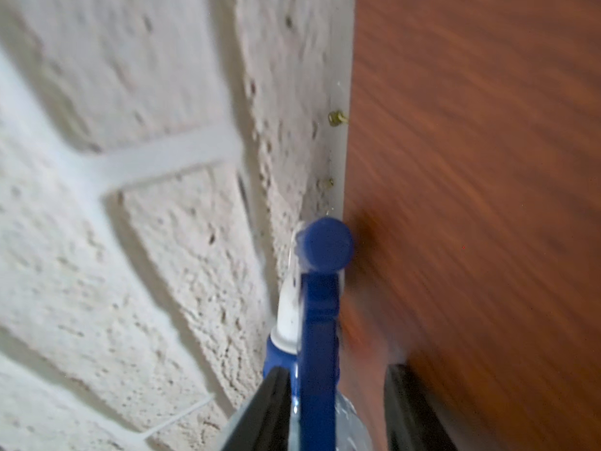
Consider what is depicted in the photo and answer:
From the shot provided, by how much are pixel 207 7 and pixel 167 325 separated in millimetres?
127

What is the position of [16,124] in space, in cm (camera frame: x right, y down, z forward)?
(-6.9, -2.4, 8.8)

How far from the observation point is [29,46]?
79 millimetres

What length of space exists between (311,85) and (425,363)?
0.087 metres

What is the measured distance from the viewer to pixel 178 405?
213 millimetres

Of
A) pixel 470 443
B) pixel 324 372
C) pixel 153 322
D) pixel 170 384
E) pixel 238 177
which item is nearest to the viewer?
pixel 470 443

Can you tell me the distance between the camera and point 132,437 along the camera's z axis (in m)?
0.213

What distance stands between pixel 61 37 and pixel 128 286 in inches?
3.35

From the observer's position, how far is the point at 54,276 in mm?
121

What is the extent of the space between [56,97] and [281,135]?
0.062 m

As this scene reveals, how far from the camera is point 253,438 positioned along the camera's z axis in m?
0.073

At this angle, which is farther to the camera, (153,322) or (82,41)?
(153,322)

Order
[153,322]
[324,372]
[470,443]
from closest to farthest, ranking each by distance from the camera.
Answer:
[470,443], [324,372], [153,322]

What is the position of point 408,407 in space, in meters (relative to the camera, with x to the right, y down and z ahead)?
(0.025, 0.039, 0.076)

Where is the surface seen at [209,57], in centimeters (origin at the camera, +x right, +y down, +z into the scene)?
(-2.5, -4.5, 9.3)

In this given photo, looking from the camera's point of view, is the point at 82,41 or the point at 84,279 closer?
the point at 82,41

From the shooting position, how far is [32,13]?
7.5 cm

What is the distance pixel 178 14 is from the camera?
0.084 m

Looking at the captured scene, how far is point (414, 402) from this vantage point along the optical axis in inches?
3.02

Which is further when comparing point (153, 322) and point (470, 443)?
point (153, 322)

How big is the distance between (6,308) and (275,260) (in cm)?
9.4

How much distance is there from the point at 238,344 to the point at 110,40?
6.27 inches

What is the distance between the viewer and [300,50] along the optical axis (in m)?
0.099
